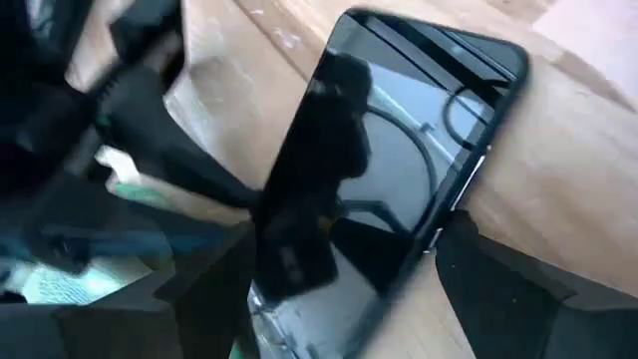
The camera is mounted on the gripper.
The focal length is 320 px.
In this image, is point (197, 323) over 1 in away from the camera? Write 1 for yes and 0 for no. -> 1
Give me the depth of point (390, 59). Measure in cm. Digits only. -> 9.8
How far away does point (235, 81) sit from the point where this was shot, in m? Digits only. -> 0.145
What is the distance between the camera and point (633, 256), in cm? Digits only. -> 6.7
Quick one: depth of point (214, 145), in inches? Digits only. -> 6.0
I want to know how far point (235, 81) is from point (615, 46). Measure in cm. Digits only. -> 12.8
